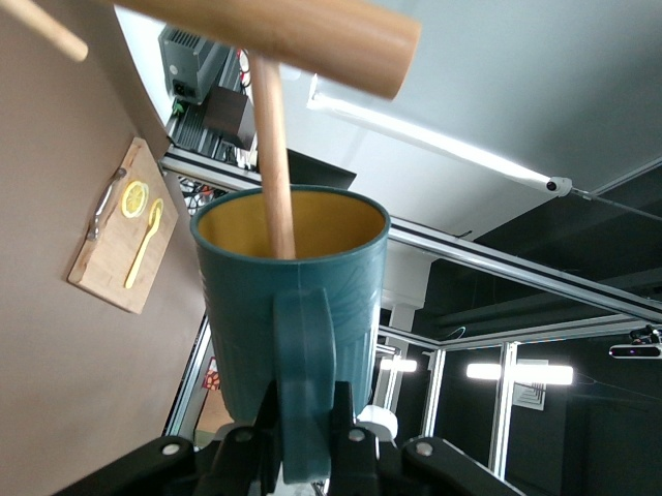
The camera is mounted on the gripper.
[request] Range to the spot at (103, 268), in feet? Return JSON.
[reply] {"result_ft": 2.0}
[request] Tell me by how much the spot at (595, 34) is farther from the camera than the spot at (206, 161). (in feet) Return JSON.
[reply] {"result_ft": 4.7}
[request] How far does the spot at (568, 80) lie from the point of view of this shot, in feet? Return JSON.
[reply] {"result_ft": 8.2}
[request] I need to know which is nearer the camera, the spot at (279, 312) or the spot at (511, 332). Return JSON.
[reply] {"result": "spot at (279, 312)"}
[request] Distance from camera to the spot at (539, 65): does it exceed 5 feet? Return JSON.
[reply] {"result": true}
